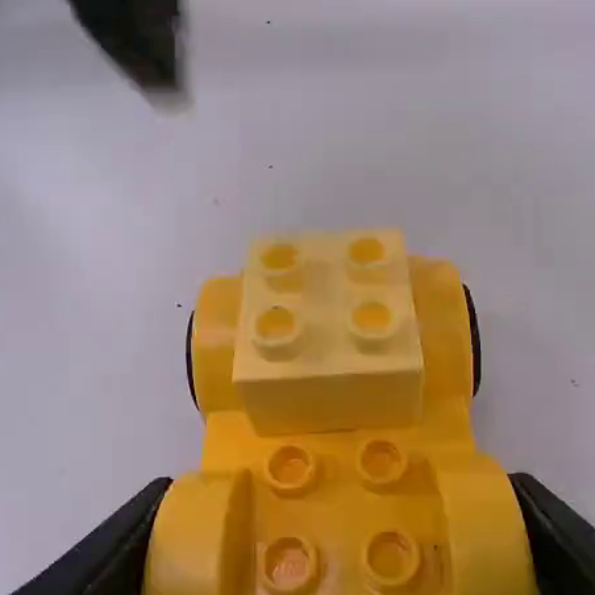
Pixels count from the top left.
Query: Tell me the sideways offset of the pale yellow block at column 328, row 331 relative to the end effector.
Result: 0.3 centimetres left
